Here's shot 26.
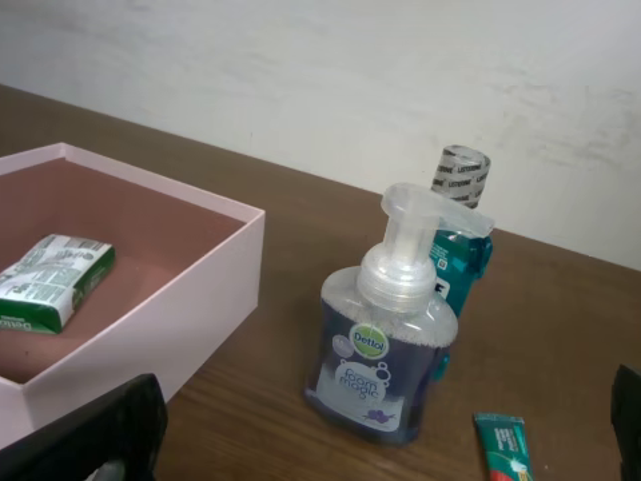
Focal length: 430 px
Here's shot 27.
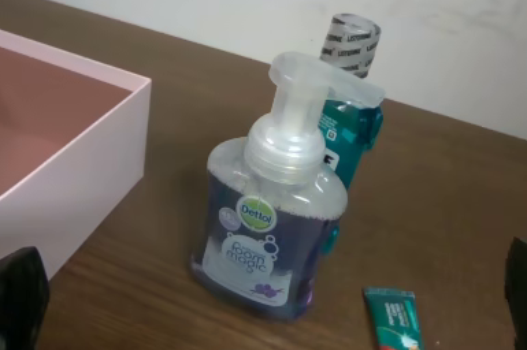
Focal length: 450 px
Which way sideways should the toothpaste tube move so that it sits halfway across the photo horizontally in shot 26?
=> left
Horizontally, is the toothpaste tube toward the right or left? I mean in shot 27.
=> right
